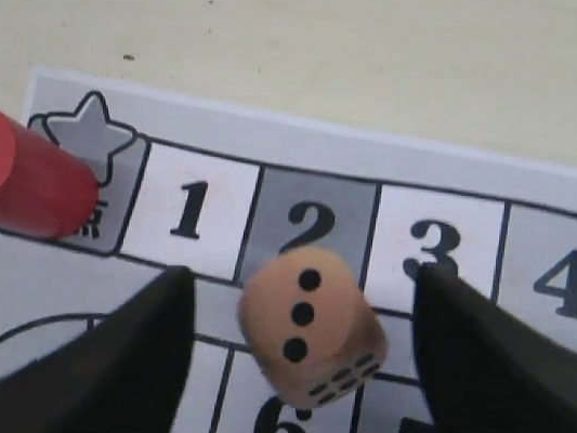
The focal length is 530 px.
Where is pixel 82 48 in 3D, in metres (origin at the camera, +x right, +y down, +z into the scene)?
(-0.089, -0.073, 0.227)

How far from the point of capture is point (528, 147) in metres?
0.200

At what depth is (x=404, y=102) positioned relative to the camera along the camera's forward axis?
0.683 ft

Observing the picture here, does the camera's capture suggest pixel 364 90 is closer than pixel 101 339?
No

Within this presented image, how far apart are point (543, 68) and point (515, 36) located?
0.017m

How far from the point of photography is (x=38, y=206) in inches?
7.06

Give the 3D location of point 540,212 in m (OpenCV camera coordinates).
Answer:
(0.091, -0.002, 0.195)

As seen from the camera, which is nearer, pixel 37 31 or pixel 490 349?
pixel 490 349

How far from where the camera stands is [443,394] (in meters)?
0.106

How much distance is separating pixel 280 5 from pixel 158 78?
2.36 inches

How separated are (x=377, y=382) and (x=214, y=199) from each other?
89mm

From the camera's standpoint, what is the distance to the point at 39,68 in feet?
0.744

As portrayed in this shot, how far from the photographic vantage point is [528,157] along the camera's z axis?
19.9 cm

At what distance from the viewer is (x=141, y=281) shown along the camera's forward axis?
0.205 m

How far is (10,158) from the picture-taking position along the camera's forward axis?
160 millimetres

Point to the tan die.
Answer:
[313,326]

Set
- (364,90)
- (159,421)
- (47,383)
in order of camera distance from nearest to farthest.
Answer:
1. (47,383)
2. (159,421)
3. (364,90)

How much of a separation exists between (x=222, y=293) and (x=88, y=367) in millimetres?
125
